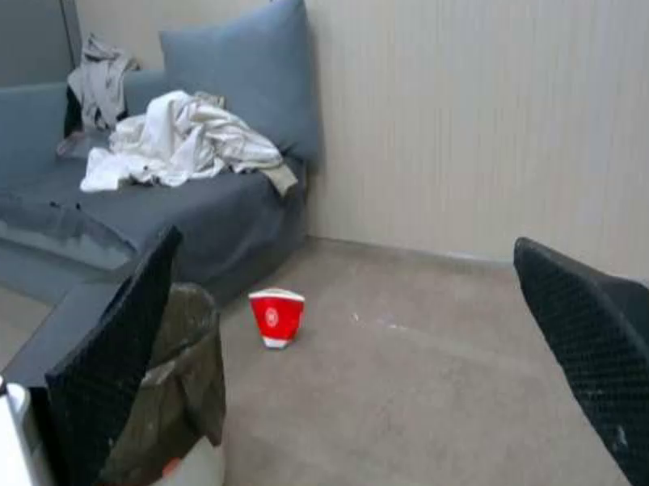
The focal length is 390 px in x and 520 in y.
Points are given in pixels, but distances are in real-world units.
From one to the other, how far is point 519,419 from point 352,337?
41.2 centimetres

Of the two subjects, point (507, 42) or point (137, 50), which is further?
point (137, 50)

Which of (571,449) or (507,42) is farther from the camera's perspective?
(507,42)

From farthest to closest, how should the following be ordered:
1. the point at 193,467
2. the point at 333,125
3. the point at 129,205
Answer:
the point at 333,125
the point at 129,205
the point at 193,467

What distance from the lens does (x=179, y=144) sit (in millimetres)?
1312

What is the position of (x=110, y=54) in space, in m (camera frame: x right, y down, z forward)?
(-0.985, -0.649, 1.816)

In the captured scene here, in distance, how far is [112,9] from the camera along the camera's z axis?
1.875 m

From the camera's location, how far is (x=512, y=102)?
47.04 inches

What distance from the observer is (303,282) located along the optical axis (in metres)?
1.327

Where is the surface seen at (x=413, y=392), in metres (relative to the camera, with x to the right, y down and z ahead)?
(0.189, 0.241, 0.843)

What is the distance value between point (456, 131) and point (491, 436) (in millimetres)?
781

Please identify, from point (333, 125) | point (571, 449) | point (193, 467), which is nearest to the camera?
point (193, 467)

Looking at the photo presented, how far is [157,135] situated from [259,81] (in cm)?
36.9

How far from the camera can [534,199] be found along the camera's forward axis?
4.020ft

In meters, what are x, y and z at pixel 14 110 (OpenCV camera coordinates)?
(-1.348, -0.434, 1.704)

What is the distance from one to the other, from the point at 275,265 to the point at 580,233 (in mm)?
968

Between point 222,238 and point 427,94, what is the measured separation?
738 mm

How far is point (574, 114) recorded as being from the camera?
113.0 cm

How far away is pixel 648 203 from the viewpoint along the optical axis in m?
1.095

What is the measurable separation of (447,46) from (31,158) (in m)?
1.785

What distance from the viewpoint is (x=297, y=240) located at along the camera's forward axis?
1.547 metres

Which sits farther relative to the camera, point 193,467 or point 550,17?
point 550,17

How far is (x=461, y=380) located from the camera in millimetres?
861
